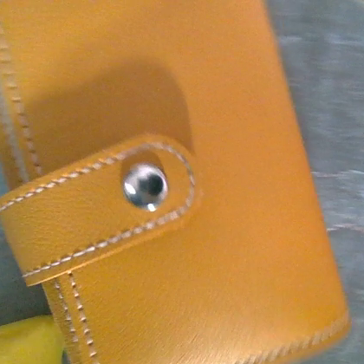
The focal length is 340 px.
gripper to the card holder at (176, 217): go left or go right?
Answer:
left
